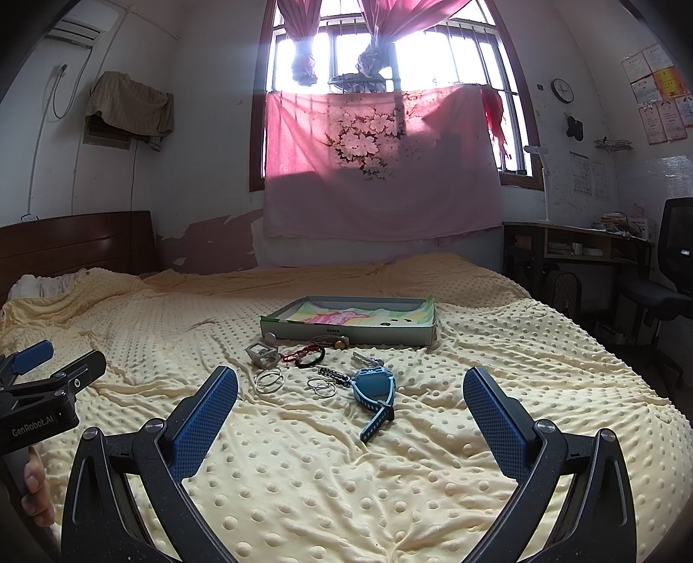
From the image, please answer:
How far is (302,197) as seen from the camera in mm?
1404

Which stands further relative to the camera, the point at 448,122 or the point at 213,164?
the point at 213,164

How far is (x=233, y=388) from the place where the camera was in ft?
0.328

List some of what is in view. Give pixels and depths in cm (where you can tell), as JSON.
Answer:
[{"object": "smaller rings", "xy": [323, 386]}, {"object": "cord bracelet", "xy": [310, 357]}, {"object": "watch", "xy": [374, 388], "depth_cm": 32.6}, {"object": "bangles", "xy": [269, 381]}, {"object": "floppy strap", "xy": [376, 422], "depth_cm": 26.3}, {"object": "tray", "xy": [347, 331], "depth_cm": 47.8}]

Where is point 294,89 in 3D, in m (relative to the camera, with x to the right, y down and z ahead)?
(-0.342, -1.271, 1.292)

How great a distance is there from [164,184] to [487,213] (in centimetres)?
213.3

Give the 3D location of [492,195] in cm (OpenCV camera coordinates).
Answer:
(77.5, -52.1, 122.4)

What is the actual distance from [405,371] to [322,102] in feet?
5.135

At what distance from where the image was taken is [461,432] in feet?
0.755

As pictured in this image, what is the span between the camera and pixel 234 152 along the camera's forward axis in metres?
1.394

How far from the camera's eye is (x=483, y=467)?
185 mm

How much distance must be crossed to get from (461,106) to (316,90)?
0.870 meters

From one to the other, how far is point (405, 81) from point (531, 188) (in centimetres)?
98.3

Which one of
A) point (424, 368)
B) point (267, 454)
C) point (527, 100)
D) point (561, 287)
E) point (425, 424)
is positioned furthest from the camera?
point (527, 100)

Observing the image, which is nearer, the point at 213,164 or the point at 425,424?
the point at 425,424

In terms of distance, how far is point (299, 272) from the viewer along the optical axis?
1.387 meters

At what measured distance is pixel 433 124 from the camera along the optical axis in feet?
3.994

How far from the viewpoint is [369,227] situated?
1.388m
